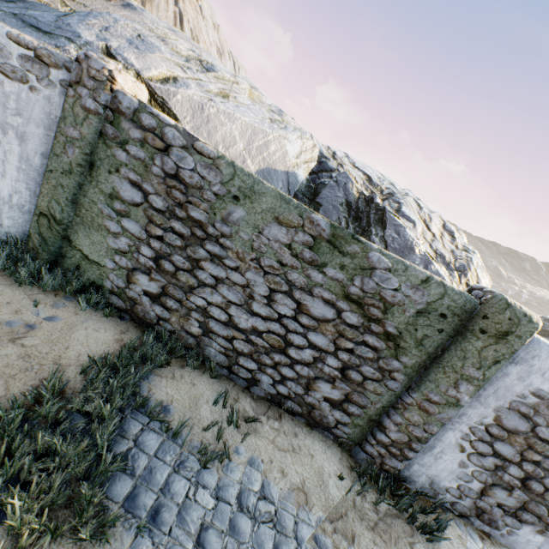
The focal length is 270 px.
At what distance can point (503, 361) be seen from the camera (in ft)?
11.8

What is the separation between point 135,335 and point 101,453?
181 cm

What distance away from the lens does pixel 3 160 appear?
161 inches

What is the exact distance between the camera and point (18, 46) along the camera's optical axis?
3629mm

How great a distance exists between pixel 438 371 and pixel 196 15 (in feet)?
160

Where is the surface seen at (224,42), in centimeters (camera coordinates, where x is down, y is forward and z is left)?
(-4879, 5772, 1055)

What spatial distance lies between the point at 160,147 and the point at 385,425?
5133 mm

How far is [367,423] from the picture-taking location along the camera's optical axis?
4.26m

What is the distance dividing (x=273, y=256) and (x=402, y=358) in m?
2.36

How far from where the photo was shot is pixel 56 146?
396 cm

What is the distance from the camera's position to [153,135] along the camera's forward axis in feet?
12.2

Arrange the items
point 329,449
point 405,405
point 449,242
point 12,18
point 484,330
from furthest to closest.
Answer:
point 449,242 → point 12,18 → point 329,449 → point 405,405 → point 484,330

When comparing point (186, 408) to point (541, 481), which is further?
point (541, 481)

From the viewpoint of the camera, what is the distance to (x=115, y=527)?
2281 millimetres

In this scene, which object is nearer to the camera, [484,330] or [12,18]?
[484,330]

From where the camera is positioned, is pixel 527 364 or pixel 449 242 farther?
pixel 449 242

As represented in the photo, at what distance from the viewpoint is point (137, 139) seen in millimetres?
3768

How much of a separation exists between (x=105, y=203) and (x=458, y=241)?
49.4ft

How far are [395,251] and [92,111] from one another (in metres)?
5.79

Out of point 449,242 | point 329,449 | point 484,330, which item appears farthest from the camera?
point 449,242

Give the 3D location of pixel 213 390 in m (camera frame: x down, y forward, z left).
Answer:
(1.73, 4.09, 0.91)

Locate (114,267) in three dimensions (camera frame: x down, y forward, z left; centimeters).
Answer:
(-11, 429, 250)

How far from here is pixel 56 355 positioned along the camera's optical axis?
3.31m
